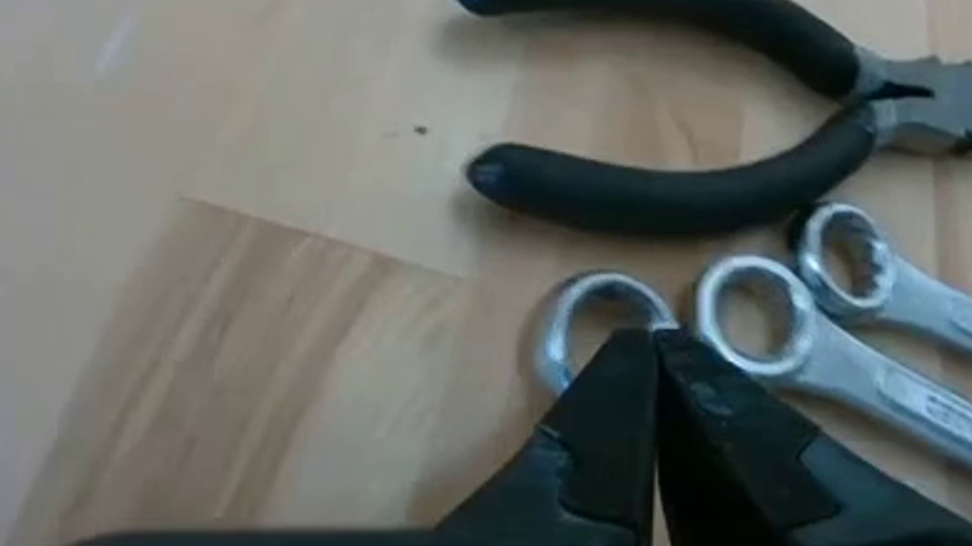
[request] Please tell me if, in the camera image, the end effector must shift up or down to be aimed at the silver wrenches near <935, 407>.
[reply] down
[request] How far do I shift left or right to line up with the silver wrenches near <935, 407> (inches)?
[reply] right 2.0 inches
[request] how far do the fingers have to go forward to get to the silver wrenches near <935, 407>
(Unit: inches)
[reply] 0.9 inches
